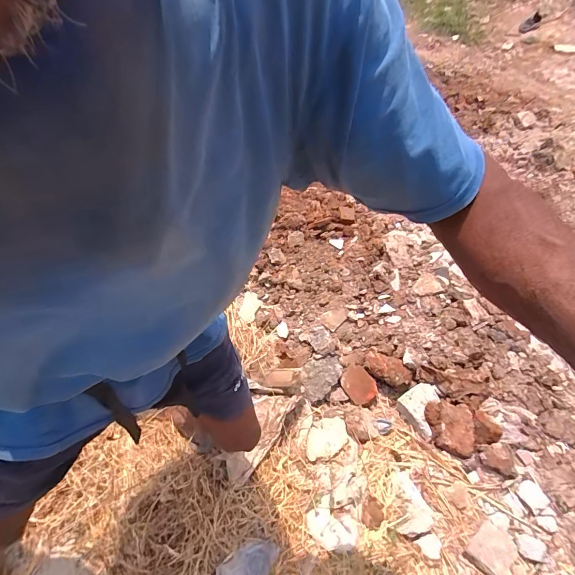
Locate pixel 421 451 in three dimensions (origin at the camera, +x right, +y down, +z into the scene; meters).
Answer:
(0.455, 0.557, 1.168)

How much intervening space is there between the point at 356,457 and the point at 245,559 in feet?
1.418

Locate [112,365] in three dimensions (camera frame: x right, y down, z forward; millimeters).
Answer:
(-182, 81, 358)

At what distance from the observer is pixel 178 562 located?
881 millimetres

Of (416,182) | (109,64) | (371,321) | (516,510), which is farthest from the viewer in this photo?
(371,321)

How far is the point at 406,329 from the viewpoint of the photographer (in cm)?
142.5

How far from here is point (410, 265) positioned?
1570 mm

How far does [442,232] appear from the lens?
0.333 metres

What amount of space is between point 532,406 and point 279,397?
906 millimetres

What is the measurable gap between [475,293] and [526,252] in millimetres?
1421

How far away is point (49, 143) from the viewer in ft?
0.490

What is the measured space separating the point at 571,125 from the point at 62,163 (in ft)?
9.314

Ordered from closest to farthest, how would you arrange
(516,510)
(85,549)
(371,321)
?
(85,549), (516,510), (371,321)

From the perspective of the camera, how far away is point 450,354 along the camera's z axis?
4.433 ft

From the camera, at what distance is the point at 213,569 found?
0.896 meters

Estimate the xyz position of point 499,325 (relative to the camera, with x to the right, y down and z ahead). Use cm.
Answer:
(87.1, 15.8, 141.8)

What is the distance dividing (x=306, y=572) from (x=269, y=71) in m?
1.154

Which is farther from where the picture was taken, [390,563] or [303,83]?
[390,563]

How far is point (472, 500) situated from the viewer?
108.1cm

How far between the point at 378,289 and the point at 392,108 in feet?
4.528

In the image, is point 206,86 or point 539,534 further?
point 539,534

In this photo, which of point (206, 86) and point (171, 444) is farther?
point (171, 444)

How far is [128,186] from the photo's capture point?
188 millimetres
